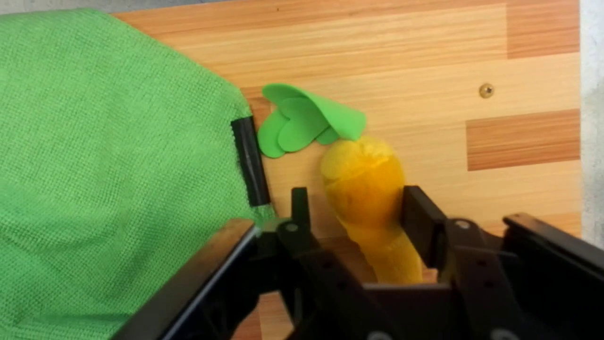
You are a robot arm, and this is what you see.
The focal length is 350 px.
Input: I need the actual distance from the surface at (112, 316) to the surface at (75, 140), not the on-screen one.
1: 21 centimetres
2: 45 centimetres
3: 10 centimetres
4: 5 centimetres
Output: 3
Input: What's the distance between the surface at (294, 251) and the surface at (173, 46)?
1: 28 centimetres
2: 7 centimetres
3: 14 centimetres
Output: 3
Input: Quick one: depth of the surface at (173, 46)?
1: 117 centimetres
2: 19 centimetres
3: 35 centimetres
4: 64 centimetres
Output: 2
Input: Estimate how far from the lens the surface at (75, 140) is.
1: 19 centimetres
2: 11 centimetres
3: 6 centimetres
4: 34 centimetres
Output: 1
Input: Depth reading at the surface at (112, 316)?
1: 11 centimetres
2: 20 centimetres
3: 34 centimetres
4: 61 centimetres
Output: 2
Input: Tell me the distance from the camera to the surface at (510, 90).
1: 19 centimetres
2: 39 centimetres
Output: 1
